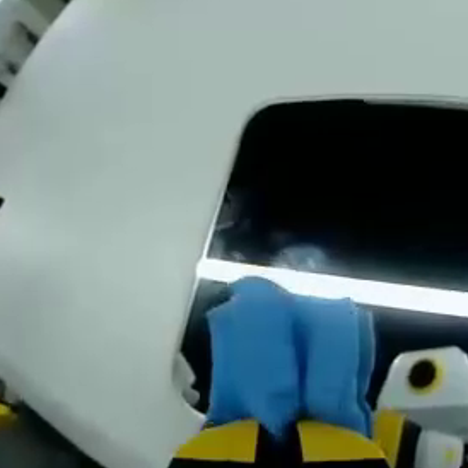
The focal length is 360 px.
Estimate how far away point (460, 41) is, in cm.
15.4
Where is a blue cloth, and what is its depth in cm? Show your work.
Pixel: (292, 356)
Endpoints: (212, 358), (373, 358)
Size in the image = 373 - 212 = 161 px
Physical size ≈ 5.3 cm
Distance = focal length * physical size / size in the image = 360 * 5.3 / 161 = 11.9 cm
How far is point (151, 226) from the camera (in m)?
0.20
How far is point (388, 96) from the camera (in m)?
0.16
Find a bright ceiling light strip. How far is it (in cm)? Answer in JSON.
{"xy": [380, 294], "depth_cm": 13.2}
